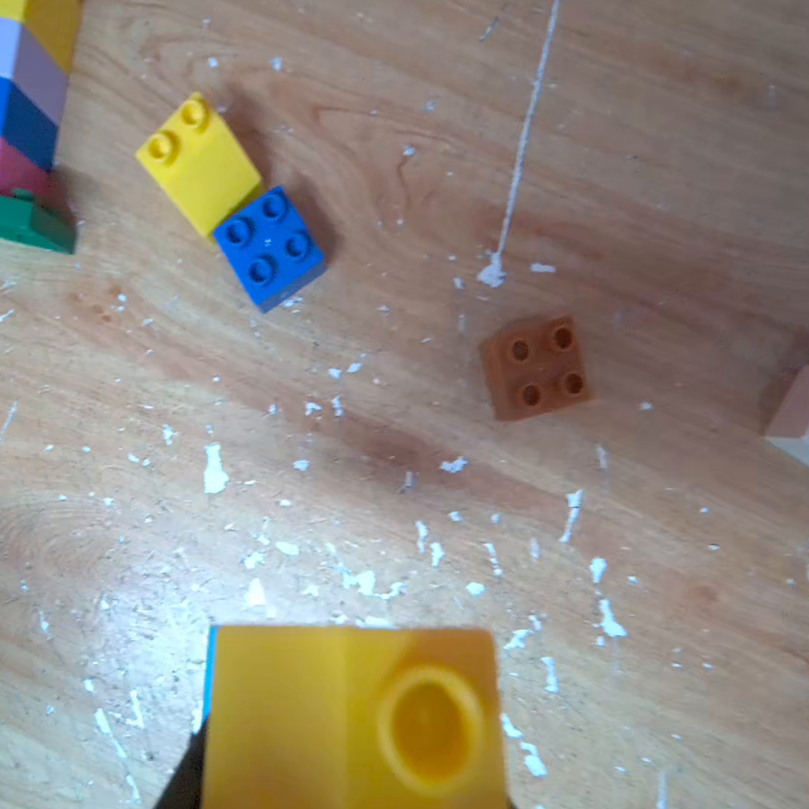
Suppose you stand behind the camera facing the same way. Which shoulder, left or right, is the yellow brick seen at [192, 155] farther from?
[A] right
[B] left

[A] right

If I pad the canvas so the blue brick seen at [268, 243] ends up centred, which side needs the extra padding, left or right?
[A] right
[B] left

[B] left

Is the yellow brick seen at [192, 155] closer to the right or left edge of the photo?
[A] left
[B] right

[A] left

